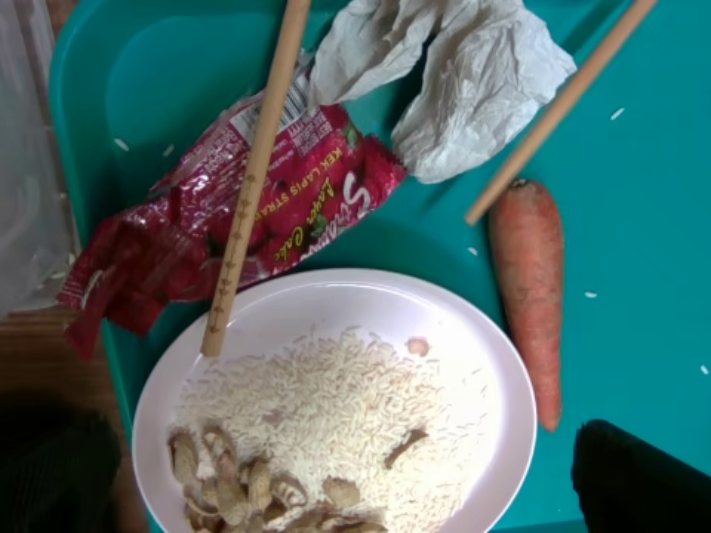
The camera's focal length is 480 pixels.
(1) Which side of the image centre has room free of the white tissue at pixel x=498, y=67, left or right?
Solution: left
(2) Splitting the image down the middle, would the left piece hold less or more of the carrot than the right piece?
Solution: less
(3) Which side of the image is free of the white tissue, right or left?
Solution: left
